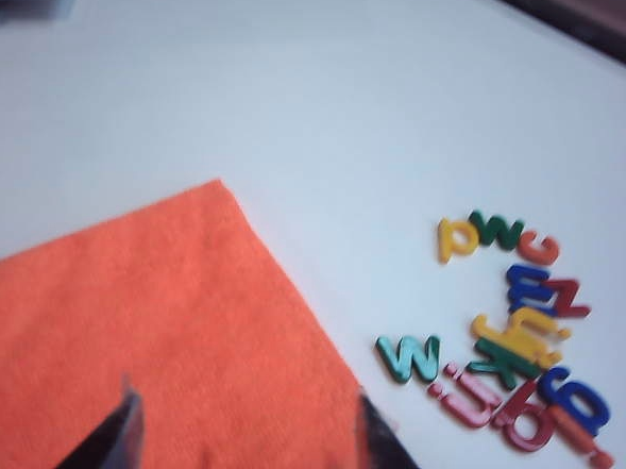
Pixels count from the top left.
> The letter magnets near (509, 331) would end up on which side, left or right, if the picture were turned through 360°?
right
> Would taping a card over the left half of the image leave the letter magnets near (509, 331) mostly uncovered?
yes
